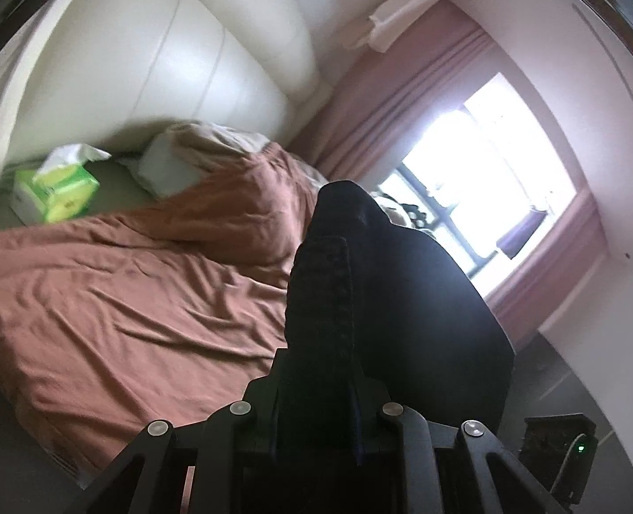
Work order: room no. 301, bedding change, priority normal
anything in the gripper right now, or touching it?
Nothing that I can see
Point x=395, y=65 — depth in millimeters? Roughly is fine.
Roughly 1414 mm.
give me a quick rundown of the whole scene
It's a bedroom seen at a tilt, with a rumpled reddish-brown cover on a bed against a cream padded headboard and a green tissue box on the left. A bright window with pinkish curtains is on the right. The black gripper fills the bottom middle, and a dark box with a small green light sits at the lower right.
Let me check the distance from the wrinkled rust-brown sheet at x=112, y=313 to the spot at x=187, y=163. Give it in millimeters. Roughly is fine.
Estimated: 341 mm.
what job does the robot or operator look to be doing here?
Not clear from one frame, but the gripper is facing an unmade bed, so it may be about to tidy the bedding.
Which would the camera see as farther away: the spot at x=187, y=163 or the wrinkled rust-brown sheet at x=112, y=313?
The more distant is the spot at x=187, y=163.
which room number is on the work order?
Room 301
